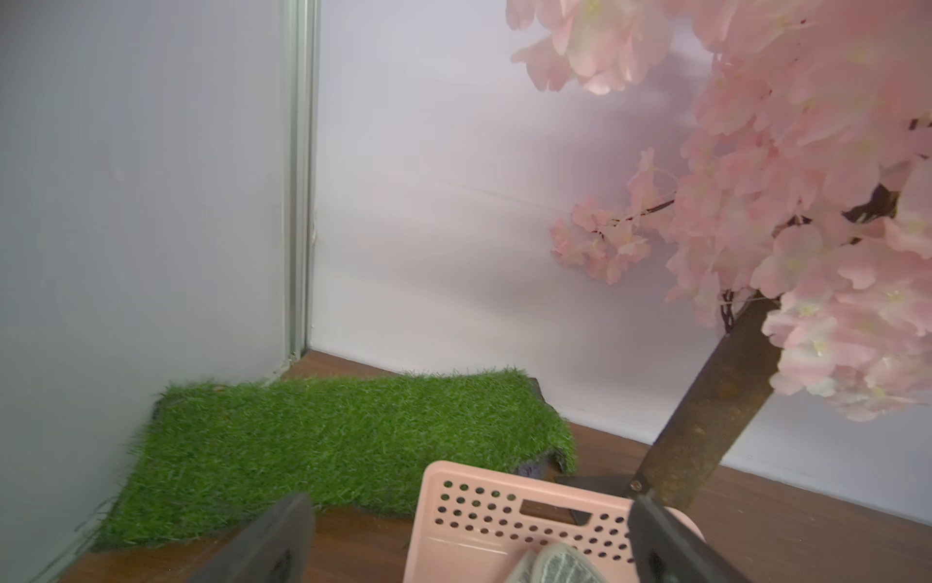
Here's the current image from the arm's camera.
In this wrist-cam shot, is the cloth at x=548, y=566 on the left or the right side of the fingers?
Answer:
right
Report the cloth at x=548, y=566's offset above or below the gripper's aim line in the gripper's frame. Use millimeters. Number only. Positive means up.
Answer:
-232
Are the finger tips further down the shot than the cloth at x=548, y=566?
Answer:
no
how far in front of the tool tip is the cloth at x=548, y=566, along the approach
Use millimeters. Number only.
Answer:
95
